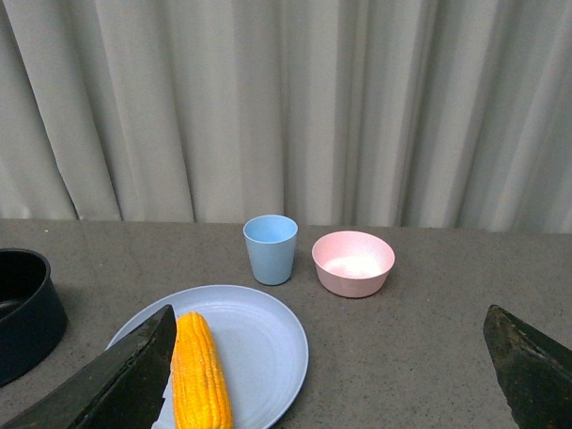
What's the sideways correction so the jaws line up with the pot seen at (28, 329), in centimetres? 29.9 left
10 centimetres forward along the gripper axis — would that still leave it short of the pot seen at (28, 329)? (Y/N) Y.
